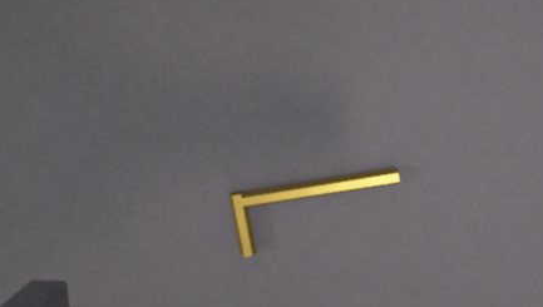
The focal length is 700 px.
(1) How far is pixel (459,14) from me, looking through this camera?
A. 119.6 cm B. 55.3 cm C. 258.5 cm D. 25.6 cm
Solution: D
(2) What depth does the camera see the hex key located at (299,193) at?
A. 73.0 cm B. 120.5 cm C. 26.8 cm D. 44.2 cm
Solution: C
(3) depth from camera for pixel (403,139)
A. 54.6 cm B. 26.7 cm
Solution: B
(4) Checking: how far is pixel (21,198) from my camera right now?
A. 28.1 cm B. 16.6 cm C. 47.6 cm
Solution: A
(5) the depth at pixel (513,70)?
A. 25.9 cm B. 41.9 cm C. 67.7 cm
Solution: A
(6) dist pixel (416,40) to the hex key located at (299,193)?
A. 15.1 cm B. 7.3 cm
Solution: B
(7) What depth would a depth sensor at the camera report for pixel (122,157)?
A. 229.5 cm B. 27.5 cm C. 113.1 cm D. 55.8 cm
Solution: B
